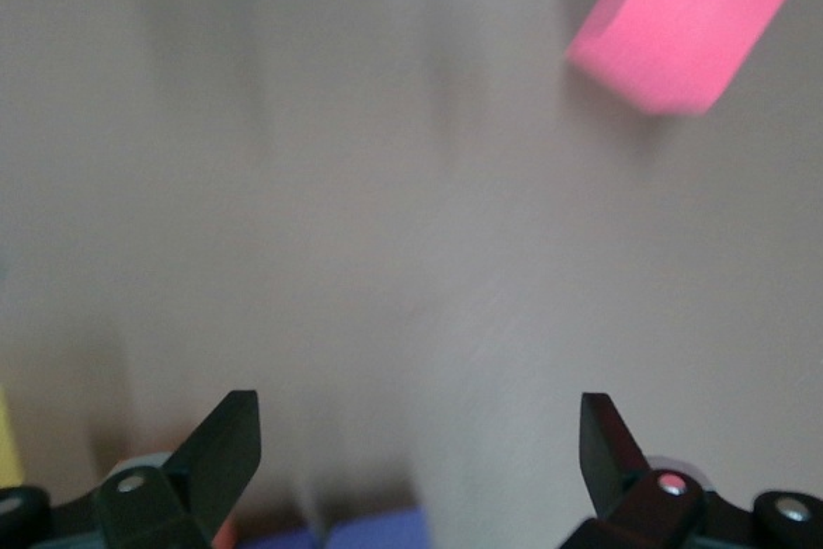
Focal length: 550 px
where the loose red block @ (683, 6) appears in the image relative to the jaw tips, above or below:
above
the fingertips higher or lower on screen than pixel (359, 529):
higher
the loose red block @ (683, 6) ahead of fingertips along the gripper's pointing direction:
0.080m
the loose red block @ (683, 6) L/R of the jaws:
right
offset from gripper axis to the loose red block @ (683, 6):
right: 0.108m, then up: 0.146m
